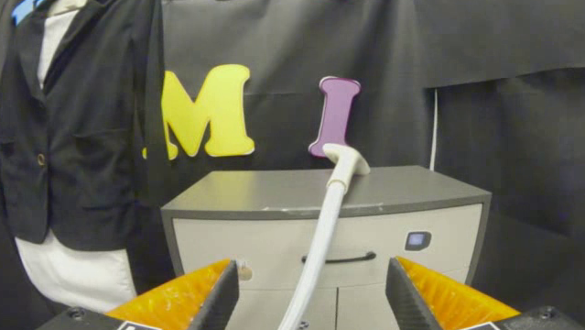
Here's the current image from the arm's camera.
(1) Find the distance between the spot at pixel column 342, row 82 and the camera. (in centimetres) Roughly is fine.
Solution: 90 cm
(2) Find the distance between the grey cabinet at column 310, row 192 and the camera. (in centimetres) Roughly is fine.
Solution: 49 cm
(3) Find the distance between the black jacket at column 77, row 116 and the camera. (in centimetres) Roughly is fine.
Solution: 42 cm
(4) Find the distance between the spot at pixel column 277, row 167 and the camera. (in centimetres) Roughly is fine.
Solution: 95 cm
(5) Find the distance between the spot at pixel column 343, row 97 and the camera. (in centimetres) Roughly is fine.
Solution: 92 cm
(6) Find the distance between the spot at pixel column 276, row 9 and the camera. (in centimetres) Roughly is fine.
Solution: 83 cm
